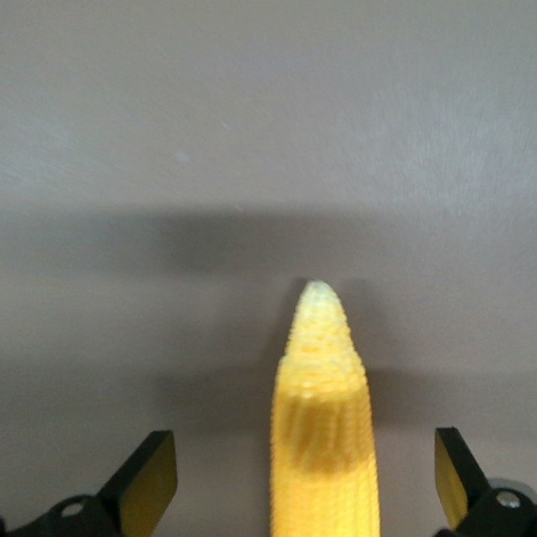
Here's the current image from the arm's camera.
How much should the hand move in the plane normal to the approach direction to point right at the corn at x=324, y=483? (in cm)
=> 0.7 cm to the right and 1.9 cm down in the end effector's frame.
